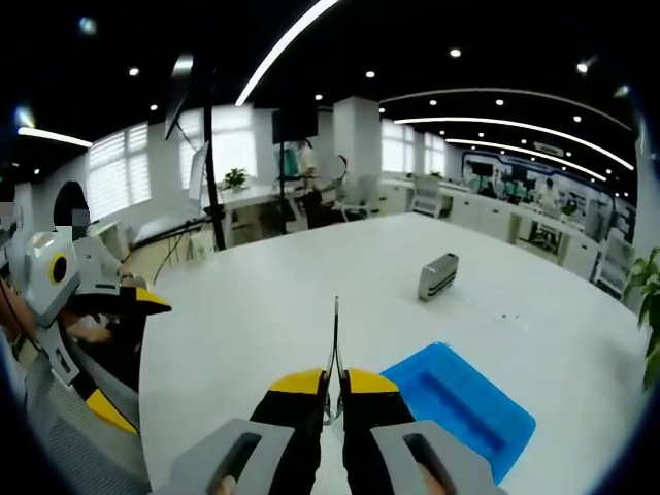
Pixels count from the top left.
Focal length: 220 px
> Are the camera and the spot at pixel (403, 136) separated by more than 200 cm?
Yes.
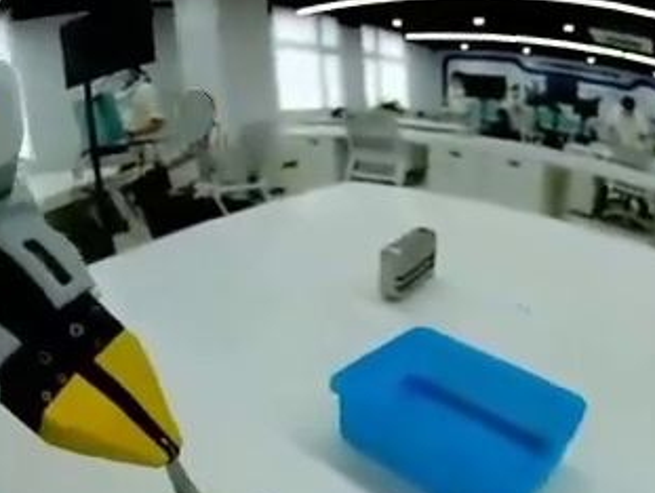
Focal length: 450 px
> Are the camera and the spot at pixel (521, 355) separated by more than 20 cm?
Yes.
